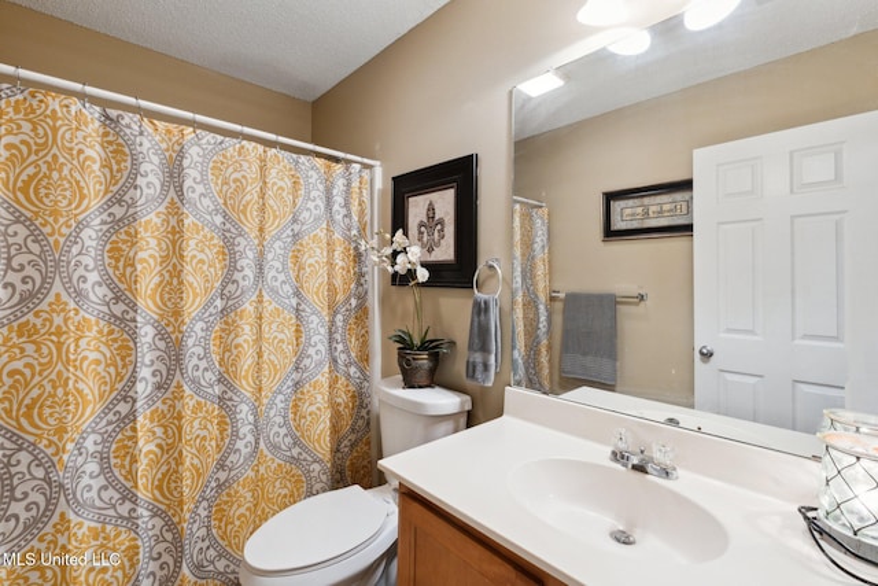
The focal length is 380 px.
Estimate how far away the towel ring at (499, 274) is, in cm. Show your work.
Edge pixels: (495, 258), (495, 297)
Physical size ≈ 14.3 cm
Size in pixels = 297 − 258 = 39 px
Distance = focal length × physical size / size in pixels = 380 × 14.3 / 39 = 139.3 cm
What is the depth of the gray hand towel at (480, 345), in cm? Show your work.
Edge pixels: (489, 294), (480, 385)
Physical size ≈ 31.8 cm
Size in pixels = √((489 − 480)² + (385 − 294)²) = 91 px
Distance = focal length × physical size / size in pixels = 380 × 31.8 / 91 = 132.8 cm
